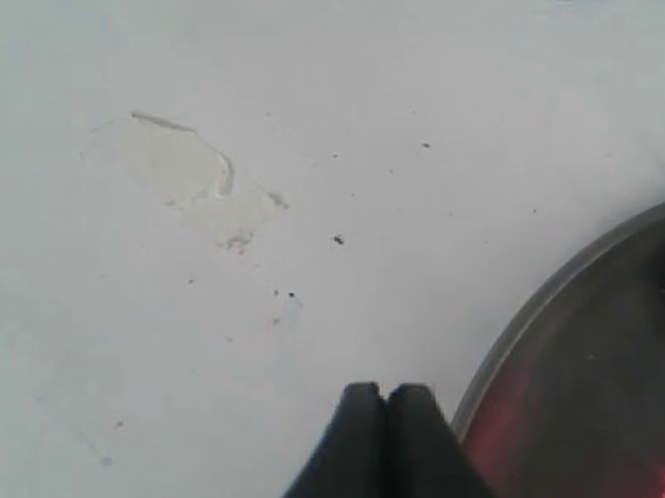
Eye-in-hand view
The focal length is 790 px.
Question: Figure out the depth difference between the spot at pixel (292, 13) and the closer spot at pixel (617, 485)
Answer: around 4.4 centimetres

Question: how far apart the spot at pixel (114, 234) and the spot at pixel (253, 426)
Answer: around 6.3 centimetres

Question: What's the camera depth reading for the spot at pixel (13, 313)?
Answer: around 20.5 centimetres

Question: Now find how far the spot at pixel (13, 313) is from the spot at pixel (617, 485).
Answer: around 16.0 centimetres

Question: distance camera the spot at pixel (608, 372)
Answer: around 21.2 centimetres

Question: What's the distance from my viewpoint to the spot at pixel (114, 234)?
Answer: around 21.6 centimetres

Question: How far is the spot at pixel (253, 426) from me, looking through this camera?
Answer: around 20.5 centimetres

